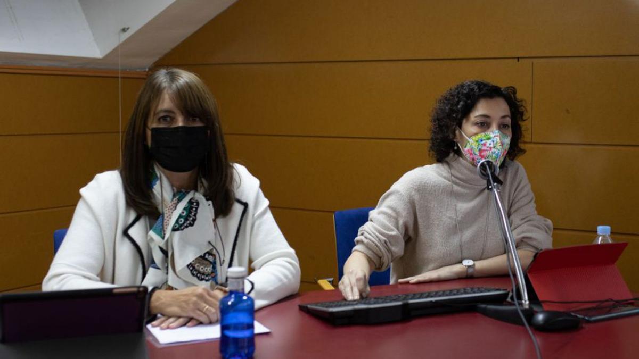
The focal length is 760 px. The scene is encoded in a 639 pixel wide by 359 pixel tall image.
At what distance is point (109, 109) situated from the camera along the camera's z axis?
439cm

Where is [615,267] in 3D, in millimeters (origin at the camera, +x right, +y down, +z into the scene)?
(775, 230, 1998)

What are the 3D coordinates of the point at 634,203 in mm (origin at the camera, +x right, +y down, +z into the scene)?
(1403, 107, 3398)

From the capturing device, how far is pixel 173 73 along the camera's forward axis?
2.16 metres

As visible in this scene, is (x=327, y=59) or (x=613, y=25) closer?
(x=613, y=25)

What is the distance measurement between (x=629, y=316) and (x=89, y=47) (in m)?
3.22

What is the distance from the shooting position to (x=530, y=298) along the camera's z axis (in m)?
1.94

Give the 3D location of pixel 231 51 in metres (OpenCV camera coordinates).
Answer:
(-0.50, -0.73, 4.34)

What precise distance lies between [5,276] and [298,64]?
188 cm

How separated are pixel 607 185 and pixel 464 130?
1.24m

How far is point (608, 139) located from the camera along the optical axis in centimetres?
342

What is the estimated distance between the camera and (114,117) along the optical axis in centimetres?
443

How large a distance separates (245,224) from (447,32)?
1931mm

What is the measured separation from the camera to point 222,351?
152cm

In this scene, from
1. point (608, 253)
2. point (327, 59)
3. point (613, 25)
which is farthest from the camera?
point (327, 59)

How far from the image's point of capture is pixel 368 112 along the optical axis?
4.00 m

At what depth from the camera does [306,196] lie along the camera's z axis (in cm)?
422

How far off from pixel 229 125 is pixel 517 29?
1.72 m

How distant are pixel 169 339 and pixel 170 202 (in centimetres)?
56

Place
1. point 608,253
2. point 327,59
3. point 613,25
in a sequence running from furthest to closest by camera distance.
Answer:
point 327,59, point 613,25, point 608,253

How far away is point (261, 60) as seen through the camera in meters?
4.27

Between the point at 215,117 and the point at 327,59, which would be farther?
the point at 327,59

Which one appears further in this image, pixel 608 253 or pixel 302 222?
pixel 302 222
